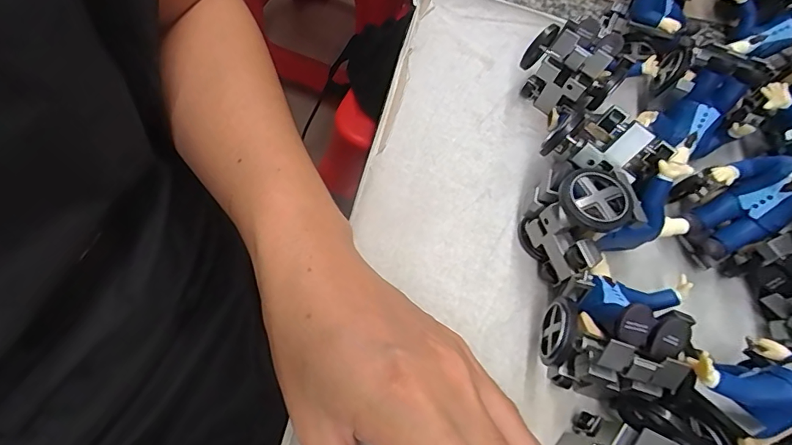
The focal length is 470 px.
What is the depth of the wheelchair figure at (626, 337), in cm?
18.5
